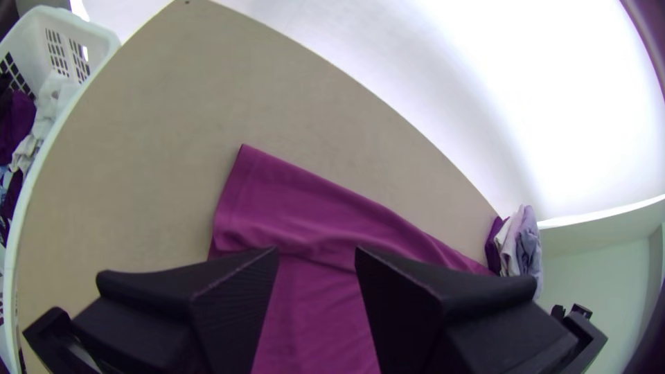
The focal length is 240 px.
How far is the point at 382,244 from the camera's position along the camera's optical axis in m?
0.306

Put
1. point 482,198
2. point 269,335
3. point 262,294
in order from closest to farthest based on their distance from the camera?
point 262,294 < point 269,335 < point 482,198

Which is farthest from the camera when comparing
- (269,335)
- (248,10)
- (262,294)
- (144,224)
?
(248,10)

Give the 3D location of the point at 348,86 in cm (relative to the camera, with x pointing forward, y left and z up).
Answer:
(35.1, -5.1, 16.7)

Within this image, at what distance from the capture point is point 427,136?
47.7 cm

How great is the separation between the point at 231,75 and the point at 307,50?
13.7 cm

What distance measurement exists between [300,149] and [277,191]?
0.209 feet

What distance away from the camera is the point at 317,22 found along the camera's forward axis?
1.073ft

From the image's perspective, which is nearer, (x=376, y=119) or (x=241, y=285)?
(x=241, y=285)

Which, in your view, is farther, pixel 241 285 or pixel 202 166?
pixel 202 166

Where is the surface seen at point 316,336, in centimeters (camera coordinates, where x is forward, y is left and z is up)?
(24.5, 0.0, -17.2)

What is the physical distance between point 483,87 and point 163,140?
51.1 cm

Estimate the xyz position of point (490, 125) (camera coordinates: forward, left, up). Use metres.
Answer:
(0.407, -0.384, 0.146)

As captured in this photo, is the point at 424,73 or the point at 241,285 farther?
the point at 424,73

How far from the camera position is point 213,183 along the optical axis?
228 mm

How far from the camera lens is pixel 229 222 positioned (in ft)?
0.713

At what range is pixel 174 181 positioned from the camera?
208mm

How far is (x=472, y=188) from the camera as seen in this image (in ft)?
1.717

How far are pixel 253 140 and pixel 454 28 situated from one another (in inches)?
13.70

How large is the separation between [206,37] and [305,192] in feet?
0.811

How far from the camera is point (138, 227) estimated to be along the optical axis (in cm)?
18.1

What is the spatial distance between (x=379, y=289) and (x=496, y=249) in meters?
0.633

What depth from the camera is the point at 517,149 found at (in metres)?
0.432
